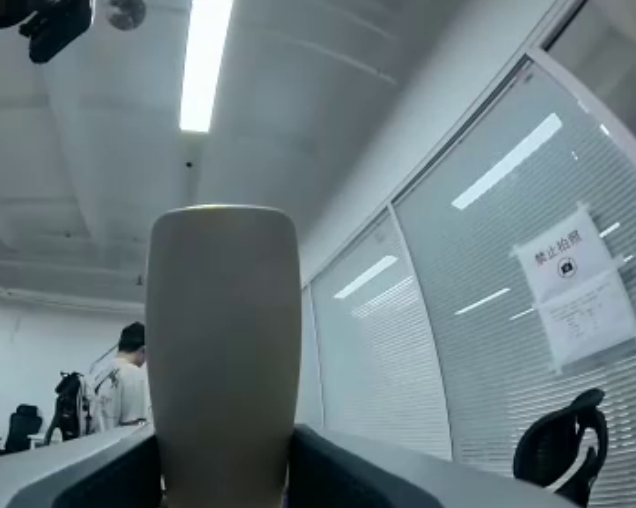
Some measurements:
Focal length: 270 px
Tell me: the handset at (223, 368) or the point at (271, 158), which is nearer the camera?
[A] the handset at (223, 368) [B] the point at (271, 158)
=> A
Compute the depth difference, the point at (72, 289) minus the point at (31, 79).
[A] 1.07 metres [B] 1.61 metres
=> B
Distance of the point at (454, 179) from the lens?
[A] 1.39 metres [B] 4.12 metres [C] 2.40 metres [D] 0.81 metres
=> A
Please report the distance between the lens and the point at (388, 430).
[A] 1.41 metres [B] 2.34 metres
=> A
